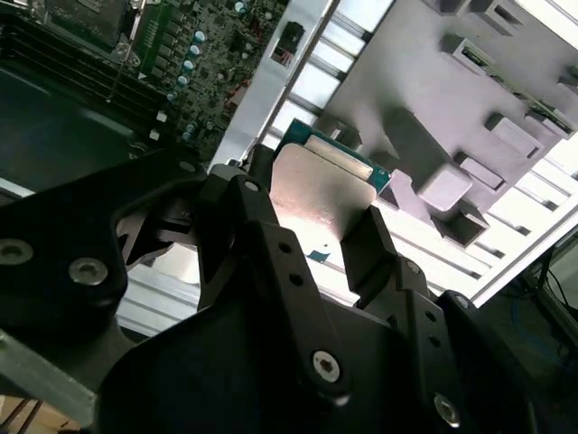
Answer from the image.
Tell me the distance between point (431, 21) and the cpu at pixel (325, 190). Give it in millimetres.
about 248 mm
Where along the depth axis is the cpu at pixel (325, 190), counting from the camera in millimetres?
about 146 mm
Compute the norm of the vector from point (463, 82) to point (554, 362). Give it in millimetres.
about 2073 mm
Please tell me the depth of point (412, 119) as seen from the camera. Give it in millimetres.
about 327 mm
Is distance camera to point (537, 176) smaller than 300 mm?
no
